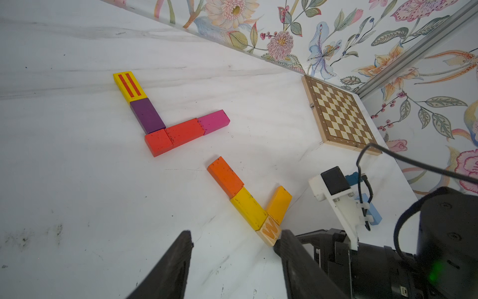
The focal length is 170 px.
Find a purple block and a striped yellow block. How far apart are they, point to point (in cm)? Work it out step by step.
Purple block: pixel (145, 112), depth ≈ 26.2 cm
Striped yellow block: pixel (127, 82), depth ≈ 27.3 cm
Gap across the image ≈ 6.0 cm
Depth gap = 27.3 - 26.2 = 1.1 cm
Total distance = √(gap across the image² + depth gap²) = √(6.0² + 1.1²) = 6.1 cm
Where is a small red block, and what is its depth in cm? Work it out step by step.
Pixel: (158, 141)
Edge pixels: (153, 132), (164, 152)
Span in pixels = √((164 - 153)² + (152 - 132)²) = 23 px
True span ≈ 3.3 cm
Distance = focal length × true span / span in pixels = 170 × 3.3 / 23 = 24.4 cm
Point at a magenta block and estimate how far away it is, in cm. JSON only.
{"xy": [214, 120], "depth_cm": 31.1}
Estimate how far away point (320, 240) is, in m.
0.20
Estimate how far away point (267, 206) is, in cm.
29.2
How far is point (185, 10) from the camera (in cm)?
42.9
